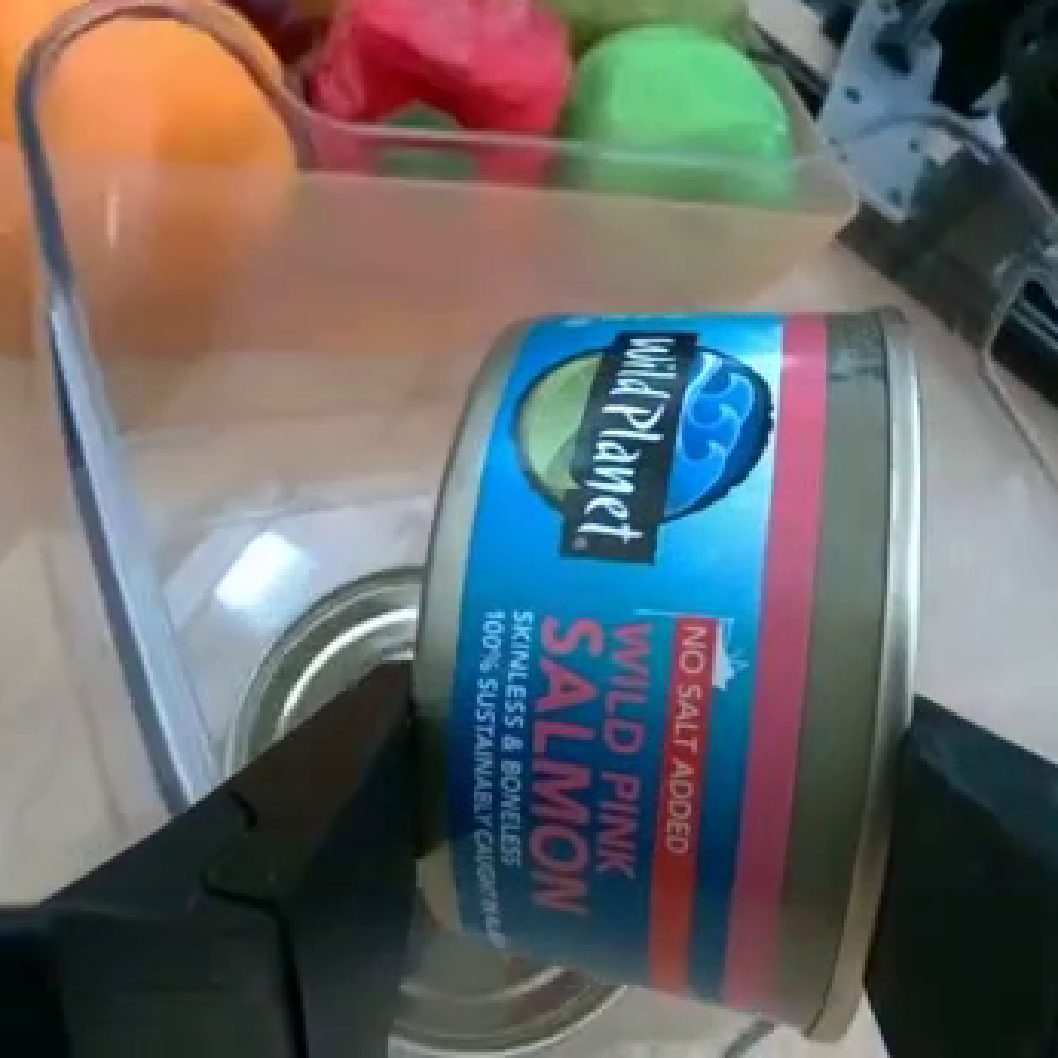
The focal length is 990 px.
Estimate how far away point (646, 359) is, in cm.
9.6
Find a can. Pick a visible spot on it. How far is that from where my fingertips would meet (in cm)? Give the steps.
Where the fingertips would meet: at (604, 690), depth ~ 11.0 cm
Can: at (665, 643), depth ~ 8.4 cm
Forward = object depth - fingertip depth = 8.4 - 11.0 = -2.6 cm
Right of the fingertips ~ 0.3 cm
Down from the fingertips ~ -0.8 cm
Distance = sqrt(forward**2 + right**2 + down**2) = sqrt((-2.6)**2 + 0.3**2 + (-0.8)**2) = 2.7 cm
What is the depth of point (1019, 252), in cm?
40.5
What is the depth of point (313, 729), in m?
0.09
